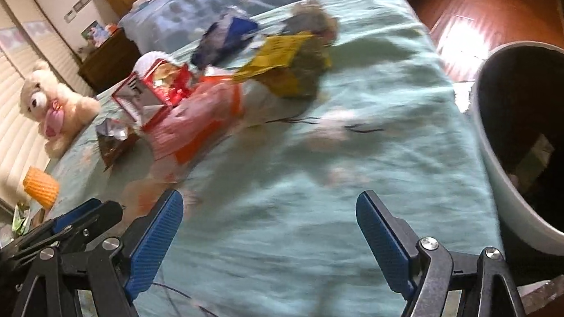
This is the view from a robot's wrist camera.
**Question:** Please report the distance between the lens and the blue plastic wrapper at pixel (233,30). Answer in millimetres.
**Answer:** 306

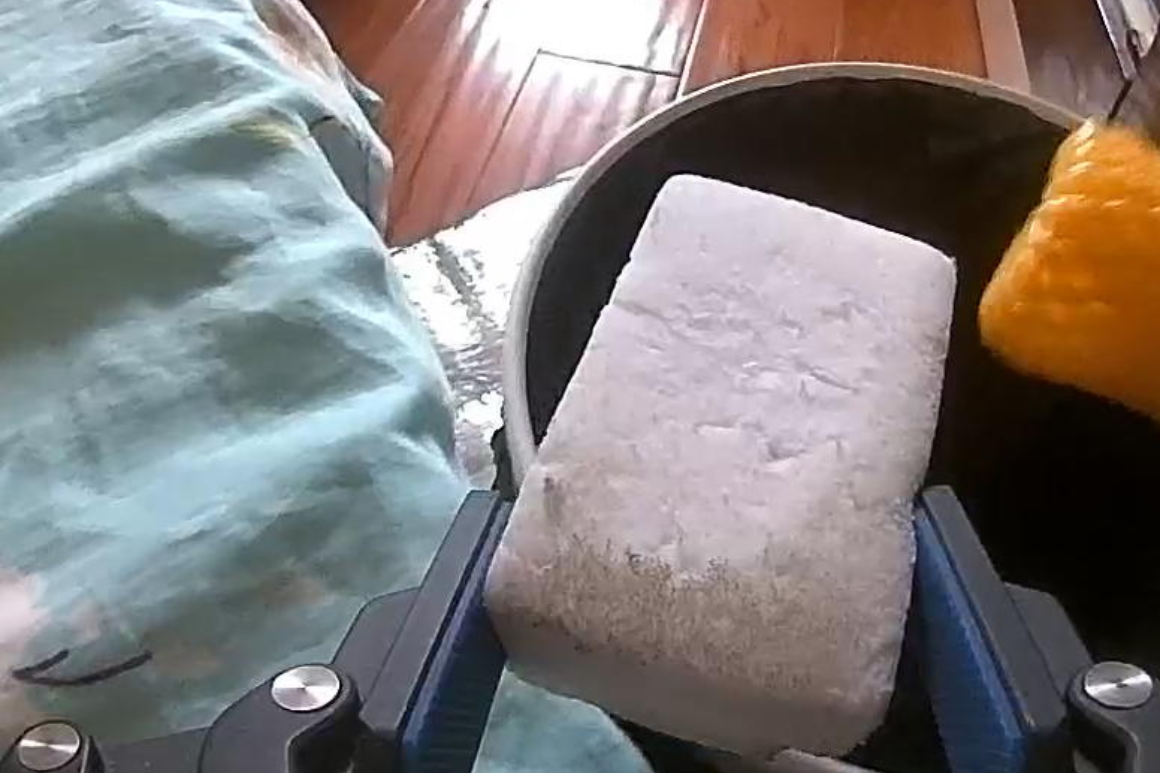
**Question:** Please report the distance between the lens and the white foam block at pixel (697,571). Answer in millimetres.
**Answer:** 104

